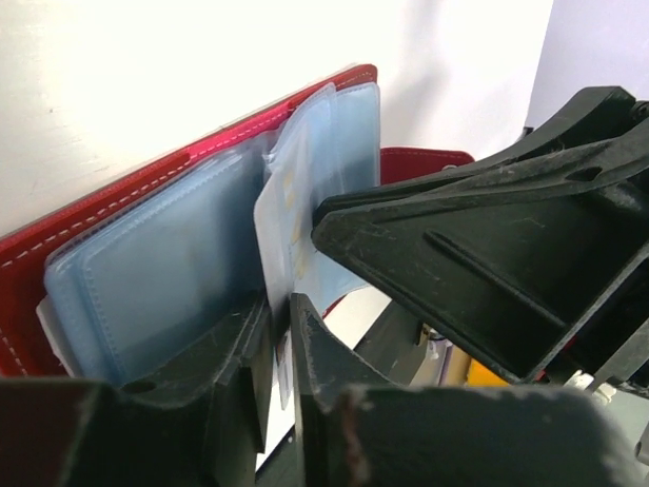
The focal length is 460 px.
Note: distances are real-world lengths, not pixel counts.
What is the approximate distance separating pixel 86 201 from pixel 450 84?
251mm

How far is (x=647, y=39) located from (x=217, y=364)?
642 mm

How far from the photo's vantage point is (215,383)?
0.07 meters

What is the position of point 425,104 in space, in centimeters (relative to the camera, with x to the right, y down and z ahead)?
(5.5, -7.7, 25.8)

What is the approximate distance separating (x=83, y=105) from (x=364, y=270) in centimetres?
9.6

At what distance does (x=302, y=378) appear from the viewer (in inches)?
3.05

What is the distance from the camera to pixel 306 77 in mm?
151

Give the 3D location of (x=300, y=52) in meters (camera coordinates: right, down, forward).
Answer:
(-0.008, -0.061, 0.145)

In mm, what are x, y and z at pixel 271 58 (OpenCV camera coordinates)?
(-16, -54, 134)

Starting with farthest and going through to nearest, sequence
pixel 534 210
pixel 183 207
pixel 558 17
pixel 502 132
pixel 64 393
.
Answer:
pixel 558 17, pixel 502 132, pixel 534 210, pixel 183 207, pixel 64 393

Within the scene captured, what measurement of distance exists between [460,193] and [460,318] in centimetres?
4.1

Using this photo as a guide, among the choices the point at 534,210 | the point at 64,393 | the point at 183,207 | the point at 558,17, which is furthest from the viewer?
the point at 558,17

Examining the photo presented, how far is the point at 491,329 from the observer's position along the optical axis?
153 mm

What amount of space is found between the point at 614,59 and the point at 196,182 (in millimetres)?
614

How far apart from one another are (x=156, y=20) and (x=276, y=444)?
0.19 metres

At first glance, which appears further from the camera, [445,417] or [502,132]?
[502,132]

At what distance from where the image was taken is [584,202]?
0.465 ft

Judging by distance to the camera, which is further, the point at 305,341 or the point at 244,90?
the point at 244,90

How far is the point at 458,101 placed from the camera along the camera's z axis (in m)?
0.31

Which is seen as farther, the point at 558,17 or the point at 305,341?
the point at 558,17

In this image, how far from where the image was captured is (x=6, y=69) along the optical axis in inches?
2.90

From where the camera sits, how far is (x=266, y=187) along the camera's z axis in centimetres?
12.2

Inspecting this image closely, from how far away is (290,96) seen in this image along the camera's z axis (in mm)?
147
